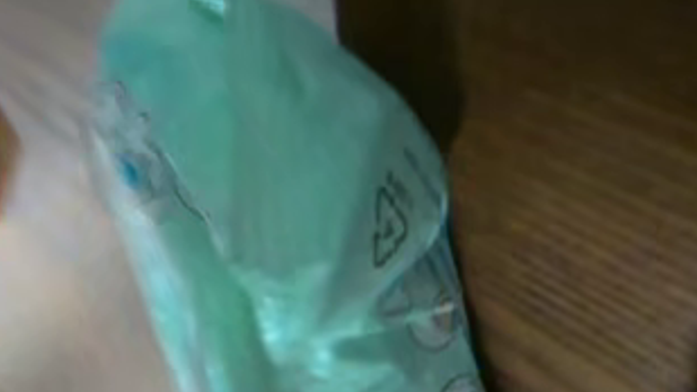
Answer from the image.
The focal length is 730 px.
Find the distance between pixel (542,343) and the camera.
a: 11.5 cm
b: 21.8 cm
Answer: a
what is distance of pixel (113,269) to the camera
a: 34.5 cm
b: 53.5 cm
c: 22.2 cm
d: 14.3 cm
Answer: c
Is distance camera to pixel (427,339) smaller than 20 cm?
a: Yes
b: No
Answer: a
So how far away from us is pixel (294,79) in this picture?
a: 16.9 cm
b: 5.8 cm
c: 9.9 cm
Answer: c
What is the distance between pixel (544,384) and pixel (542,343), measured point to point?
Answer: 0.8 cm
How far back from the lens is pixel (456,52)?
a: 10.8 cm
b: 23.5 cm
c: 5.0 cm
d: 51.0 cm
Answer: a
What's the distance from my viewpoint to pixel (479,167)?
a: 3.9 cm
b: 11.2 cm
c: 19.0 cm
d: 6.6 cm
Answer: b
So how far away from us is pixel (544,384) in this picture?
a: 2.7 cm
b: 11.7 cm
c: 1.3 cm
d: 5.6 cm
Answer: b
